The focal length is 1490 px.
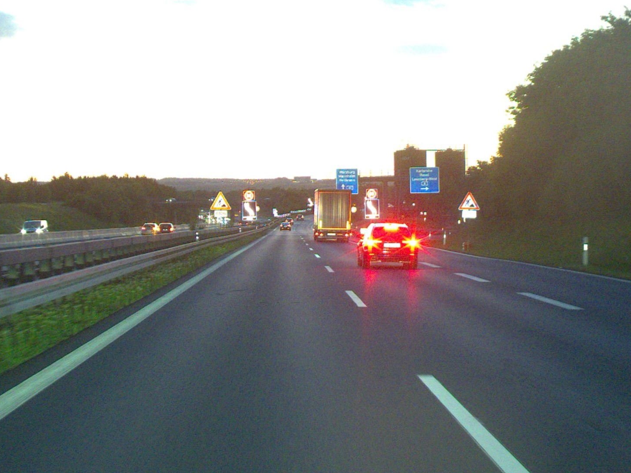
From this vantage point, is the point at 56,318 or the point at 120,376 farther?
the point at 56,318

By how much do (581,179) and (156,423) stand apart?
6380 cm

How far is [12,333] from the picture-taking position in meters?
16.8

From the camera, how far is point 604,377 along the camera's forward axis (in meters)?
14.6

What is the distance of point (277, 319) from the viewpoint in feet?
75.4

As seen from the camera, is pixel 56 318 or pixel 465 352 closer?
pixel 465 352

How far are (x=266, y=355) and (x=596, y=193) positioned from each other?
185 ft

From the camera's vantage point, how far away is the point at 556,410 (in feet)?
40.0

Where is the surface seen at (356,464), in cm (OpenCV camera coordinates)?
(25, 140, 923)

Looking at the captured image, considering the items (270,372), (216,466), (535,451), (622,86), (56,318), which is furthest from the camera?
(622,86)

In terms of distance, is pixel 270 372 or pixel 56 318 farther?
pixel 56 318

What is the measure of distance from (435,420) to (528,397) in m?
1.77

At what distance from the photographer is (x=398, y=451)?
9884mm

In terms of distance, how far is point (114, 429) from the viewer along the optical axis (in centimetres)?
1083

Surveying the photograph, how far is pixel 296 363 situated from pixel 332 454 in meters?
5.95

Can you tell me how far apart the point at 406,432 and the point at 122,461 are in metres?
2.28

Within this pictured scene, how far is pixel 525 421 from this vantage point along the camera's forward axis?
11372 millimetres

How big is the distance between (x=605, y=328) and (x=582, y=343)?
8.86 feet

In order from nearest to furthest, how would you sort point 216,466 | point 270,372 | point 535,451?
point 216,466 < point 535,451 < point 270,372

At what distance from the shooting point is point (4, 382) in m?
13.9

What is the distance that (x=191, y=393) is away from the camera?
1311 cm

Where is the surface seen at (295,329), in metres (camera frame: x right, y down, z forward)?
(-0.28, 1.28, 20.66)

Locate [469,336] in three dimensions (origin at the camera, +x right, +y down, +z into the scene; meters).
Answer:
(2.02, 1.30, 19.54)
